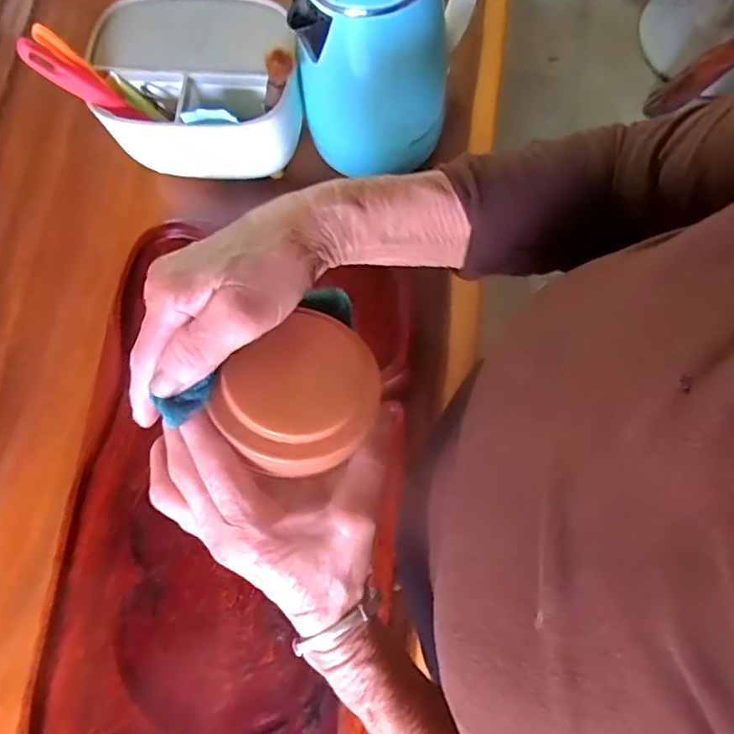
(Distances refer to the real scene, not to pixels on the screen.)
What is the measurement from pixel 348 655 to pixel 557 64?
157.2 cm

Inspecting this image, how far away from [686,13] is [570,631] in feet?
5.800

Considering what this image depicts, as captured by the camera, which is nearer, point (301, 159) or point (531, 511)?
point (531, 511)

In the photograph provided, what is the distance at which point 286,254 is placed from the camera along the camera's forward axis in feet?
0.883

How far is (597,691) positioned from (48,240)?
0.701 metres

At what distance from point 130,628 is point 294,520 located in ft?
1.004

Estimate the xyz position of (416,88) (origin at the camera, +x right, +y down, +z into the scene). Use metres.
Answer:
(0.049, -0.273, 0.539)

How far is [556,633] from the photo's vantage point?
190 millimetres

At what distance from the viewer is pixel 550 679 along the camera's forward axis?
0.621ft

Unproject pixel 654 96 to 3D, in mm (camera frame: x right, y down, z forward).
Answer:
(713, -670, 1355)

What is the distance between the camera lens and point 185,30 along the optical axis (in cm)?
56.7

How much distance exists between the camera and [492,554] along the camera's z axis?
0.726 ft

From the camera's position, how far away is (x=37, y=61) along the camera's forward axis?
1.694 feet

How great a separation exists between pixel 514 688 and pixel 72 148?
718 millimetres

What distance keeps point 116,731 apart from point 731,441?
0.529 meters

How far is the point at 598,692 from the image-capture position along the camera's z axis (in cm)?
17.6

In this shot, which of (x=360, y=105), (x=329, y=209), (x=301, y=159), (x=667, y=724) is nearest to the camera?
(x=667, y=724)

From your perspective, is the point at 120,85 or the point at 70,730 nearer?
the point at 70,730

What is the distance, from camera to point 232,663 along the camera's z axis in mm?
471

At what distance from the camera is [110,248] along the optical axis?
0.651 metres

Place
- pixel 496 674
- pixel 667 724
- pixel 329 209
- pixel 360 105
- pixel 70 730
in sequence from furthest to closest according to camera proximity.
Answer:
pixel 360 105, pixel 70 730, pixel 329 209, pixel 496 674, pixel 667 724

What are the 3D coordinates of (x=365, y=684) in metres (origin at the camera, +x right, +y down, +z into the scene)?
(-0.001, 0.168, 0.290)

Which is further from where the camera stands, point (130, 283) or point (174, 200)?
point (174, 200)
